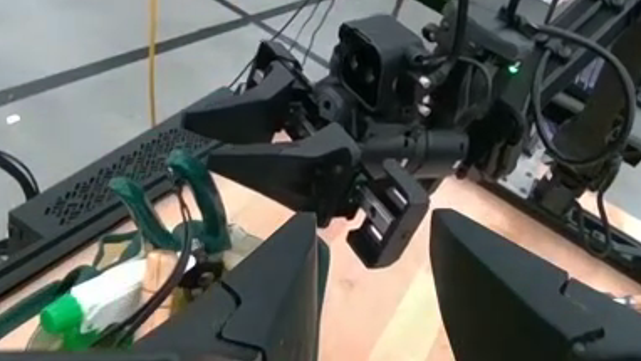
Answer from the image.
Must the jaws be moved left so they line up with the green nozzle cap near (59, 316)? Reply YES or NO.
YES.
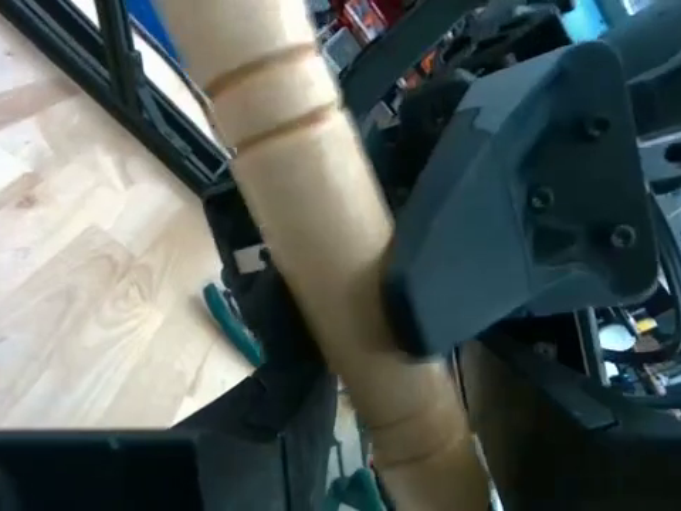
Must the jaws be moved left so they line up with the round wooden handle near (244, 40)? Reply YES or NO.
YES.
